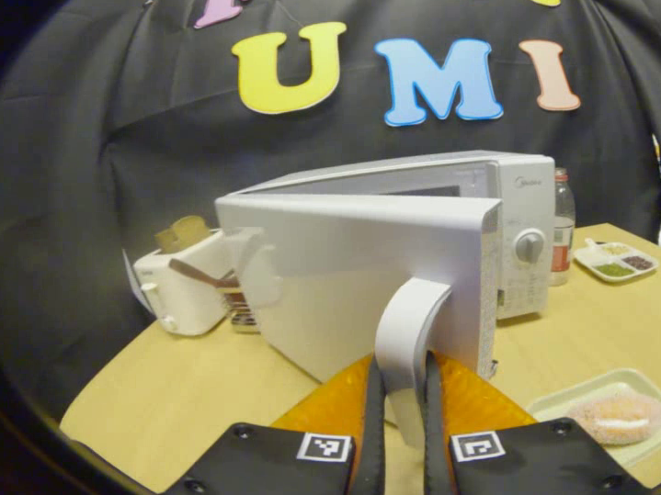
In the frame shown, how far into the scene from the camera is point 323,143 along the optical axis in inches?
30.04

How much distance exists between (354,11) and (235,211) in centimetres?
87.1

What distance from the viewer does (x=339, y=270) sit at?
6.87 inches

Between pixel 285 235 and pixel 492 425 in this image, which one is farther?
pixel 285 235

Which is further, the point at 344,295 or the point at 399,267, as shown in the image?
the point at 344,295

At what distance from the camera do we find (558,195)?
363 mm

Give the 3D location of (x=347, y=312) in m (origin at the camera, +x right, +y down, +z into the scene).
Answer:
(0.009, 0.048, 0.186)

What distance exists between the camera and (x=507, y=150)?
71.1 centimetres

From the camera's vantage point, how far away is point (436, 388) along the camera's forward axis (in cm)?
9.7

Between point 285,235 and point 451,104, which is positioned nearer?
point 285,235

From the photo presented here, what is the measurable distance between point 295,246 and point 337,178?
177 millimetres

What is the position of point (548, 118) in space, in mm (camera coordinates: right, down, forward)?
(656, -456, 640)

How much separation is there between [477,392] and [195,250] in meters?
0.549

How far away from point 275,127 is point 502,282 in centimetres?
71.3

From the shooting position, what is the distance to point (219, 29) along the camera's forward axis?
2.211 feet

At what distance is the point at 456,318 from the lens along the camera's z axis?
0.394 ft

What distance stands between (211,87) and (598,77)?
1.306 m

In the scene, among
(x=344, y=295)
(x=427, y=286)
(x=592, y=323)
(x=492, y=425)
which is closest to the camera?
(x=492, y=425)

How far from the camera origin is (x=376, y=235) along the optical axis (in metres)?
0.140

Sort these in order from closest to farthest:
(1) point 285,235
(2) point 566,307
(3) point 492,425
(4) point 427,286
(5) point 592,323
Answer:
(3) point 492,425 → (4) point 427,286 → (1) point 285,235 → (5) point 592,323 → (2) point 566,307

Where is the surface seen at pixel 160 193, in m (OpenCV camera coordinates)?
(-0.550, -0.173, 0.805)

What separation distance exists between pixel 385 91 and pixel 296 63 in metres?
0.289

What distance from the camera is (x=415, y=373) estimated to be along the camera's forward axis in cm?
10.9
